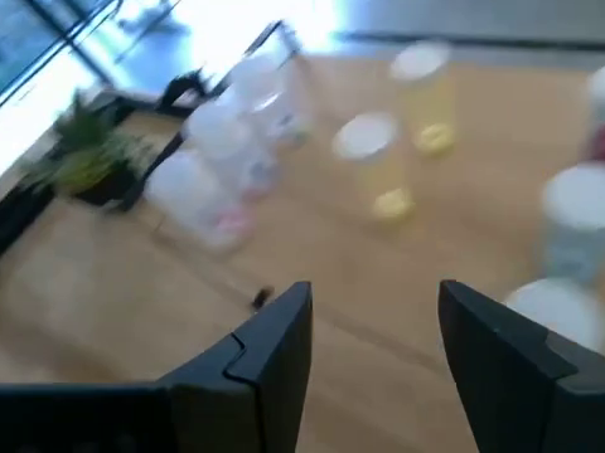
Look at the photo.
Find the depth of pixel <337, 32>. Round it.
2.23 metres

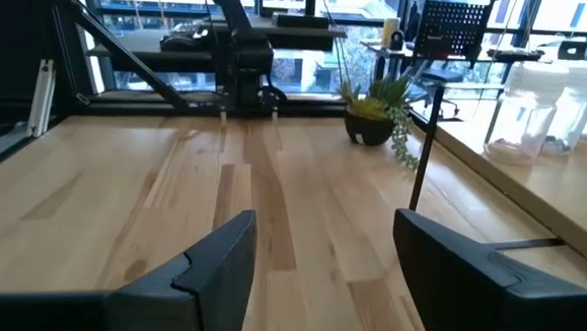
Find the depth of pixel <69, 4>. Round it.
0.58 metres

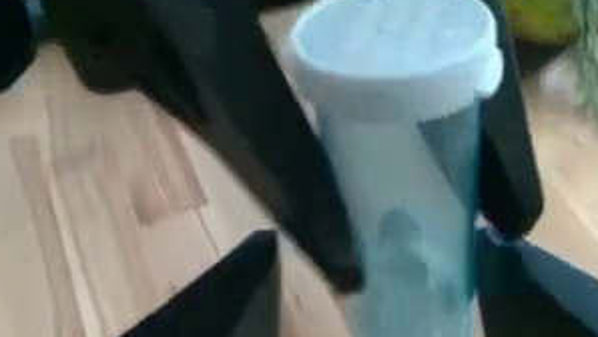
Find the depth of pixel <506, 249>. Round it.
0.10 metres

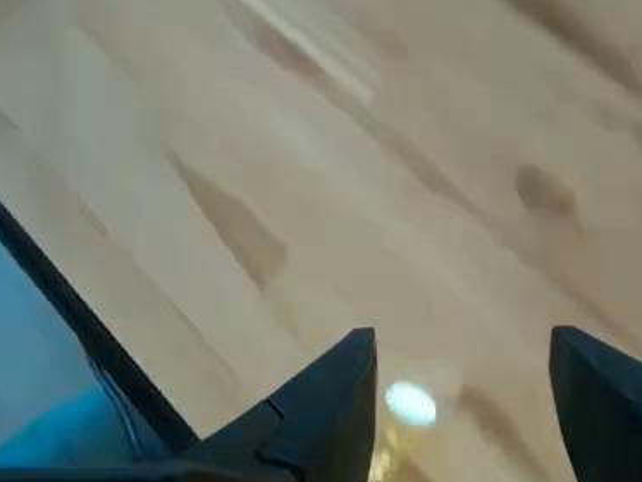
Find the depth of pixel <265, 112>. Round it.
0.36 metres

